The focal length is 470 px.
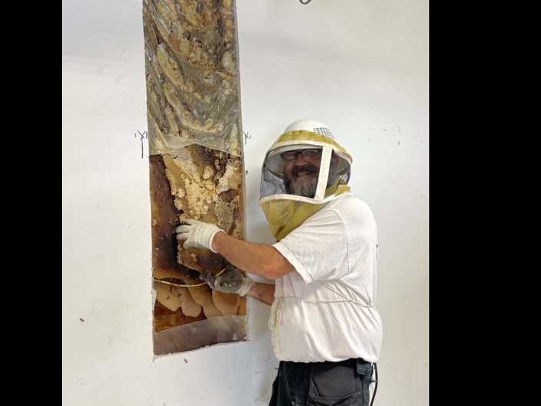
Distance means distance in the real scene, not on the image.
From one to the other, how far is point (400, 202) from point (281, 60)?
94cm

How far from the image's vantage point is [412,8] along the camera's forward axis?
2.43 metres

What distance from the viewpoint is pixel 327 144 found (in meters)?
1.67

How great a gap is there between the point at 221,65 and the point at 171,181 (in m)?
0.53

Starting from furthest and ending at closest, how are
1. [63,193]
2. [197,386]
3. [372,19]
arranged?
1. [372,19]
2. [197,386]
3. [63,193]

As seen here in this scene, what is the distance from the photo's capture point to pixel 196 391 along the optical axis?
5.78 ft

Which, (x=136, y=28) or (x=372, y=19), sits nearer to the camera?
(x=136, y=28)

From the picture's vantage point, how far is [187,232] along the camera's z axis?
1.70 metres

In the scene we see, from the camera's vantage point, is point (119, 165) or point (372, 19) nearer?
point (119, 165)

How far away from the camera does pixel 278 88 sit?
1990 mm

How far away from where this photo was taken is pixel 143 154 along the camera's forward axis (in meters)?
1.64

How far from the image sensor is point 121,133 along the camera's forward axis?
1.60 m

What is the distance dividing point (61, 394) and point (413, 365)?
1699 mm

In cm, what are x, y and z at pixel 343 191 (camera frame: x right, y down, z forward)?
(28, -4, 177)

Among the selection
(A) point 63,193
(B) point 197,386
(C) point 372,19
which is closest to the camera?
(A) point 63,193

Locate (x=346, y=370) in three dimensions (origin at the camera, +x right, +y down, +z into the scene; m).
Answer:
(0.26, 0.58, 1.65)

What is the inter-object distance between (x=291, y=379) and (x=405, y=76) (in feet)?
5.18

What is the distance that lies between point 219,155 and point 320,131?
409 mm

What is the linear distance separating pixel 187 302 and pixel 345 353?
60 cm

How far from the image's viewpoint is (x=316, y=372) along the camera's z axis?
166 centimetres

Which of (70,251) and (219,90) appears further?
(219,90)

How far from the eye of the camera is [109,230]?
158 cm

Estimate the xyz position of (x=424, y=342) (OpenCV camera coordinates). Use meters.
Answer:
(0.78, 0.71, 2.45)
